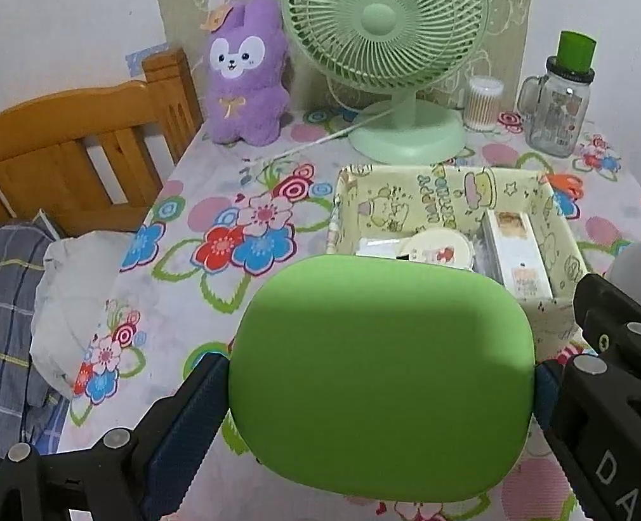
The distance between the lens and the point at (x=303, y=217) is 45 centimetres.
The distance between the lens and the point at (x=543, y=291) is 28 centimetres.
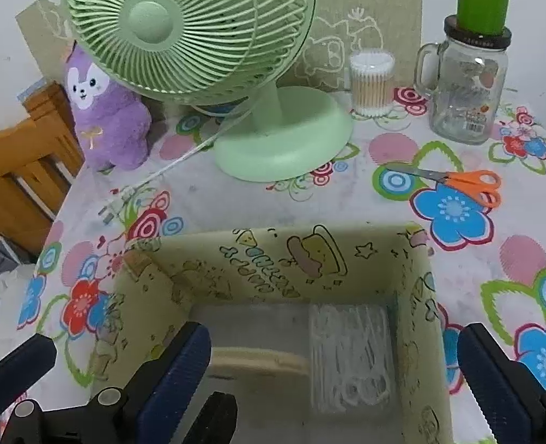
The distance between the lens and the flower-patterned table at pixel (x=526, y=255) is 24 centimetres.
The distance between the lens and the point at (x=297, y=109) is 40 centimetres.
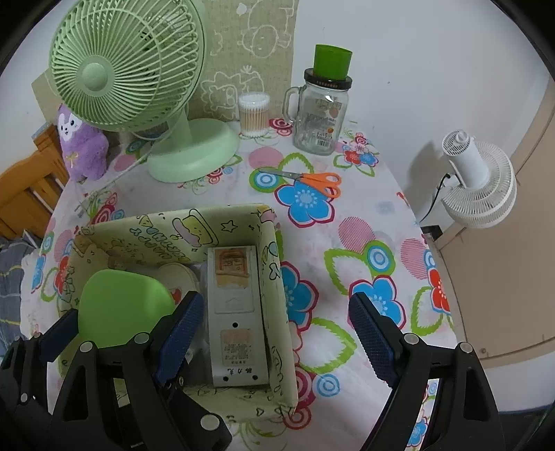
The distance between the lens and the green case at pixel (x=121, y=312) is 11 centimetres.
The distance between the lens and the point at (x=152, y=276) is 20 centimetres.
